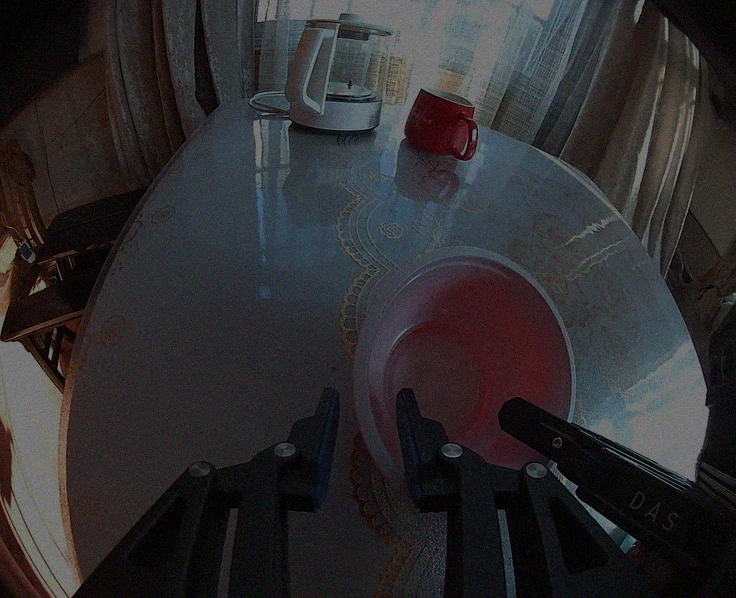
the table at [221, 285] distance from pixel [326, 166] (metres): 0.18
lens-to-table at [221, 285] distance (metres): 0.17
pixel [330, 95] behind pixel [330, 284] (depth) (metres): 0.08
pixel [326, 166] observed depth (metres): 0.27
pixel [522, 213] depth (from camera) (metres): 0.30
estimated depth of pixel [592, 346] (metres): 0.21
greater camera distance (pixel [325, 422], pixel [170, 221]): pixel [170, 221]
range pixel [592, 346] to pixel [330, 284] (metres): 0.25
